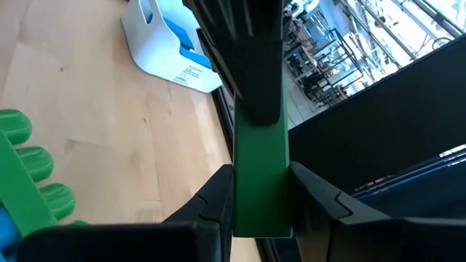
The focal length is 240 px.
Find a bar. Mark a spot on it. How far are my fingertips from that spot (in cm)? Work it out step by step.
Where the fingertips would meet: pixel (258, 173), depth ≈ 10.9 cm
Bar: pixel (260, 175), depth ≈ 9.9 cm
Forward = object depth - fingertip depth = 9.9 - 10.9 = -1.0 cm
Right of the fingertips ≈ 0.0 cm
Down from the fingertips ≈ -0.1 cm
Total distance = sqrt(forward^2 + right^2 + down^2) = sqrt((-1.0)^2 + 0.0^2 + (-0.1)^2) = 1.0 cm
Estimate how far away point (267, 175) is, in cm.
10.0
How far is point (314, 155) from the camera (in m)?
1.347
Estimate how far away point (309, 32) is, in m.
4.631
